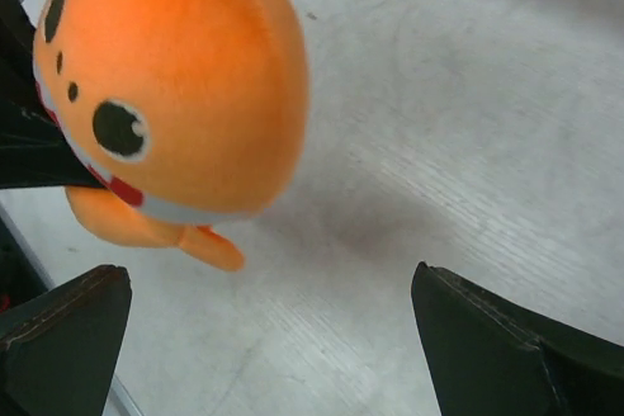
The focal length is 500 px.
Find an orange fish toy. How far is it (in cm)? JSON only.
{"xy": [170, 61], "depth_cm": 14.5}
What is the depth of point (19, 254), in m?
0.516
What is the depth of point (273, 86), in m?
0.153
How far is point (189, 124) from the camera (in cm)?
15.1
